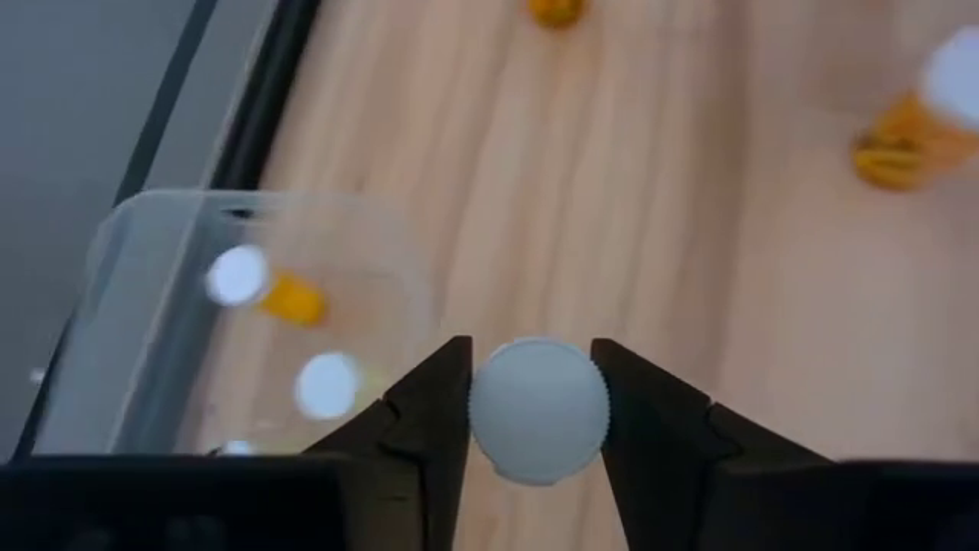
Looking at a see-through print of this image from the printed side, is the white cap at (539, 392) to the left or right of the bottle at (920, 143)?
Left.

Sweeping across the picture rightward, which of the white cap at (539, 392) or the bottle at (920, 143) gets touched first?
The white cap.

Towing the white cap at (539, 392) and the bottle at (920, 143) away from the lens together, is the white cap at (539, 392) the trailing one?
Yes.

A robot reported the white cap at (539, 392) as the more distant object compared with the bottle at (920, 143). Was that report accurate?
No.

